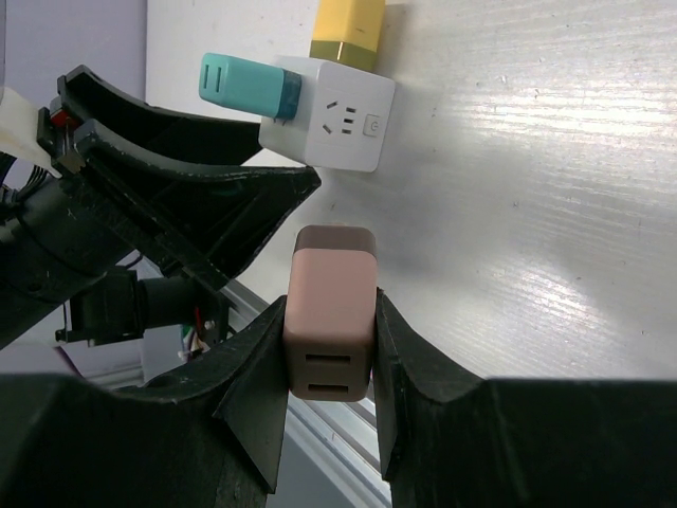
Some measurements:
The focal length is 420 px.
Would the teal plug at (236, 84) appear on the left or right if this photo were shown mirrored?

right

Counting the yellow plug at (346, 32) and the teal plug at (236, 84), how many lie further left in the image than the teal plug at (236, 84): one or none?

none

